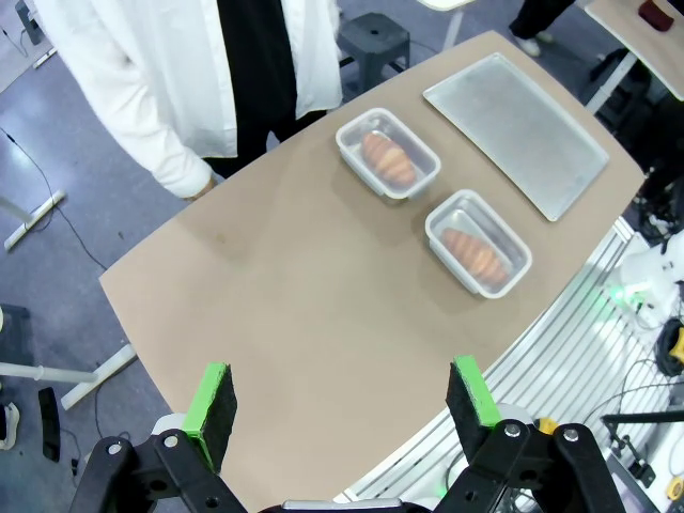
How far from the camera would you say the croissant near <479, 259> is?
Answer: ~659 mm
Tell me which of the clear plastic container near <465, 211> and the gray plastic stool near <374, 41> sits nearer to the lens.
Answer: the clear plastic container
